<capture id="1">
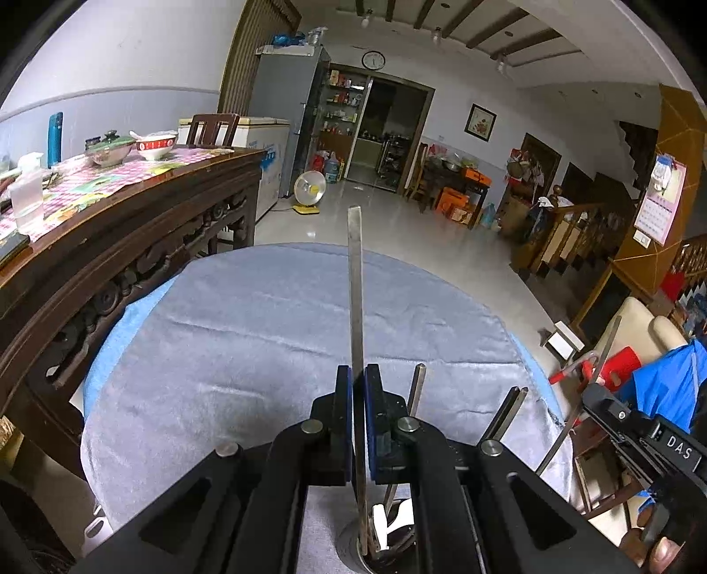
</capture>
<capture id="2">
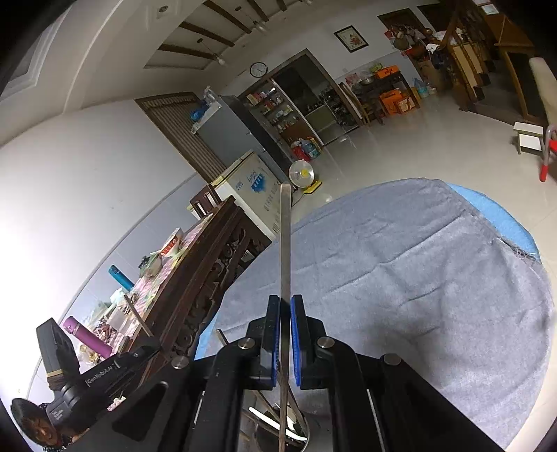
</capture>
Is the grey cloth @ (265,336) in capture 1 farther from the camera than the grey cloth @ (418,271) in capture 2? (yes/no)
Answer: Yes
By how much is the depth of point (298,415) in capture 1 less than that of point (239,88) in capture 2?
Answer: 315.3 cm
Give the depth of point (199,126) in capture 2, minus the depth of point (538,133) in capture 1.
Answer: -77.4 cm
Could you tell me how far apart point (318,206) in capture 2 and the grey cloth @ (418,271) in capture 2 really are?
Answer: About 203.0 cm
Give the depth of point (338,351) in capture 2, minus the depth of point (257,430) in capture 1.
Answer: -22.8 cm
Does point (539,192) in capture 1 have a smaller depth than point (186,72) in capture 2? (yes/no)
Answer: No
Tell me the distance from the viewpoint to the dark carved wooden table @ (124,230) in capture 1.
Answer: About 31.1 cm
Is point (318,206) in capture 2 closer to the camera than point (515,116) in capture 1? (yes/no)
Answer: Yes
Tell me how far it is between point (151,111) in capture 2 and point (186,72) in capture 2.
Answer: About 113.1 cm
